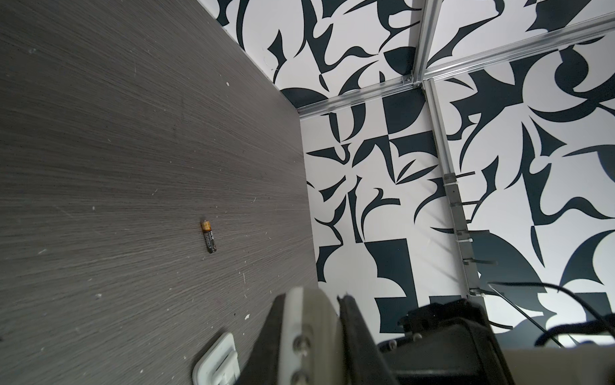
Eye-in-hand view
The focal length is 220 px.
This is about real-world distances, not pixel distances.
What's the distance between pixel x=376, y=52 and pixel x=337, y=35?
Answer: About 13.9 centimeters, straight-line.
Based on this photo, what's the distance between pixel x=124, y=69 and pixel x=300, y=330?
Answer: I get 31.2 centimeters.
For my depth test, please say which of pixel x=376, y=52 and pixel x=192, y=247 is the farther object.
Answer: I think pixel x=376, y=52.
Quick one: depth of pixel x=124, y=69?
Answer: The depth is 24.4 centimeters.
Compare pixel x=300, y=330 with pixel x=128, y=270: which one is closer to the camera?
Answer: That's pixel x=300, y=330.
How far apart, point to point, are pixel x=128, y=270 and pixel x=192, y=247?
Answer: Estimated: 7.7 centimeters.
